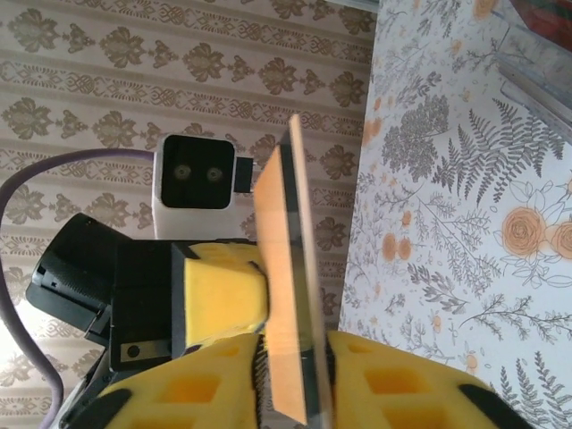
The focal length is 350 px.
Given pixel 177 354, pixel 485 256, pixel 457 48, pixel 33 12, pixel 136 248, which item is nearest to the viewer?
pixel 177 354

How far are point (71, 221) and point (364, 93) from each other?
23.06 inches

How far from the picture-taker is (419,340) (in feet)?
1.308

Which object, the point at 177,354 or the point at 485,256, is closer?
the point at 177,354

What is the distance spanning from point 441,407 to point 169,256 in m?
0.158

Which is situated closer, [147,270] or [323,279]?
[147,270]

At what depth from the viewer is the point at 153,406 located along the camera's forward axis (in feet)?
0.189

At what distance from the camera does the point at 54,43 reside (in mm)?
568

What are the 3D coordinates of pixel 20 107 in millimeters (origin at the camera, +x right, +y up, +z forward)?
(-439, 174, 563)

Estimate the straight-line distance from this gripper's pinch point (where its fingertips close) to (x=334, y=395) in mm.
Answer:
26

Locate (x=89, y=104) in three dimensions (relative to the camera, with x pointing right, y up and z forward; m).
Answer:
(-0.337, 0.186, 0.585)

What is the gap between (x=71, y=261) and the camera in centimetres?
23.0

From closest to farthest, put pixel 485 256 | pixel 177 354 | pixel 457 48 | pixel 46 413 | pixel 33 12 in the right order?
pixel 177 354, pixel 485 256, pixel 457 48, pixel 33 12, pixel 46 413

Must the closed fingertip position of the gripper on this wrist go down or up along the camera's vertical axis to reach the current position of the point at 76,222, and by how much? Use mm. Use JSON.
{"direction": "up", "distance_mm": 30}

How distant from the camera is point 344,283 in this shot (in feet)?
2.077

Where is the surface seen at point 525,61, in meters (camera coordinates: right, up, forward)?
(0.201, 0.130, 0.293)

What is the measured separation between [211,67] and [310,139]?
221 millimetres

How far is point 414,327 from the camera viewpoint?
41.1 centimetres

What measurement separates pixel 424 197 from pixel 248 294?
345mm

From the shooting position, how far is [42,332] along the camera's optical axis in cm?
59.1

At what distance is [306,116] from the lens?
66.2 cm

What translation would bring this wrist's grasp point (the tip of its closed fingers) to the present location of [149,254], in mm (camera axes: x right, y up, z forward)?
(-74, 15, 89)

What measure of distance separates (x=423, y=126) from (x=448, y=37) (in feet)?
0.339

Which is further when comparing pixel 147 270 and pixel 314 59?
pixel 314 59

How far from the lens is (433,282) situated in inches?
15.16

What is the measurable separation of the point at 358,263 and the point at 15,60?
64.8cm

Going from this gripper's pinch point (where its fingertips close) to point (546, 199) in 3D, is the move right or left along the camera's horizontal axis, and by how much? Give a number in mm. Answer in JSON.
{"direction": "right", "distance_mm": 195}
